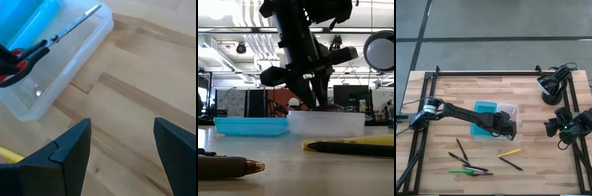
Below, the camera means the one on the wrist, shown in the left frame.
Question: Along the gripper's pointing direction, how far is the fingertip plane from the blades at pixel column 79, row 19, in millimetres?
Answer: 234 mm ahead.

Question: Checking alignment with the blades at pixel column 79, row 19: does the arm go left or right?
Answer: The answer is left.

